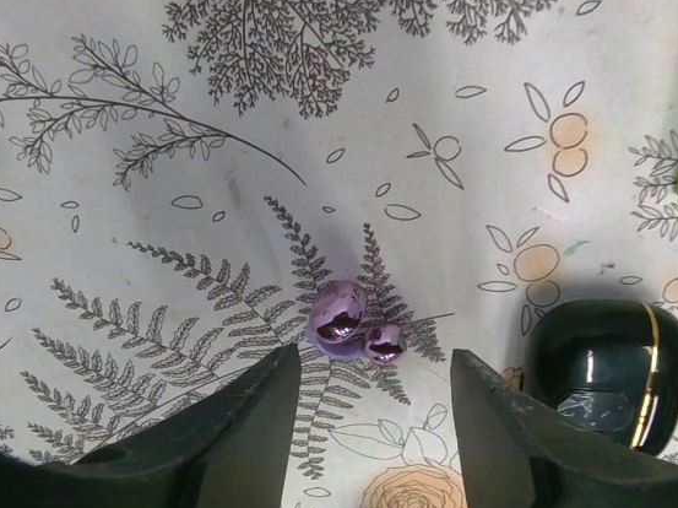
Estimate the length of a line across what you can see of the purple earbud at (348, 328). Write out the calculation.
Physical size ~ 2.6 cm
Opposite edges: (319, 295), (379, 362)
Size in pixels = sqrt((379 - 319)**2 + (362 - 295)**2) = 90 px
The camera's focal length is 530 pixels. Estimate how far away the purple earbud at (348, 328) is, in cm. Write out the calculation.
Depth = focal length * physical size / size in pixels = 530 * 2.6 / 90 = 15.3 cm
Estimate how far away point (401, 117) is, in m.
0.136
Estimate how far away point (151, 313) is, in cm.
16.0
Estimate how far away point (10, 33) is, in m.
0.130
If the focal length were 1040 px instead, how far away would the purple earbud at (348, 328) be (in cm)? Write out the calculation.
Depth = focal length * physical size / size in pixels = 1040 * 2.6 / 90 = 30.0 cm
